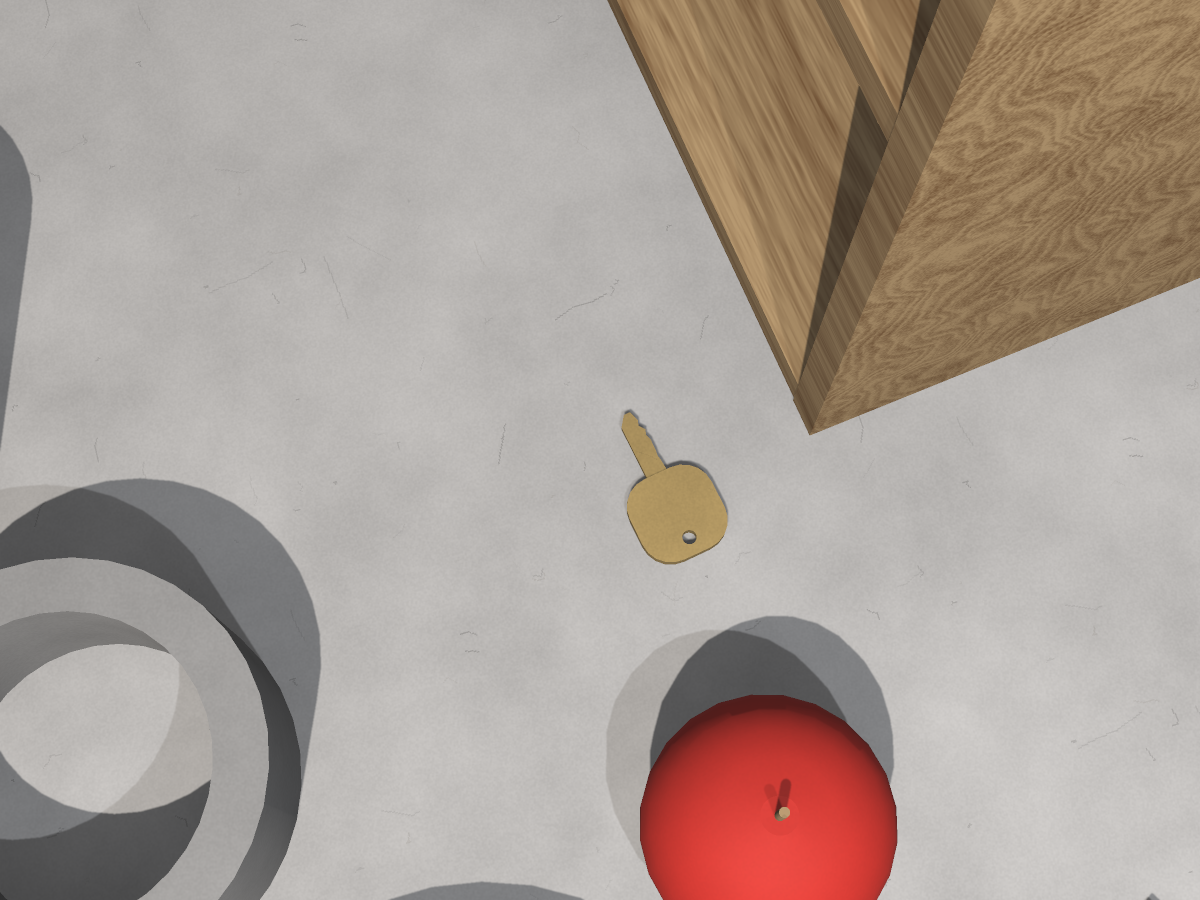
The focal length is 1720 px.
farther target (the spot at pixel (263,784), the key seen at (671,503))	the key seen at (671,503)
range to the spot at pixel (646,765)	18.1 inches
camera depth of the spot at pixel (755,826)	15.7 inches
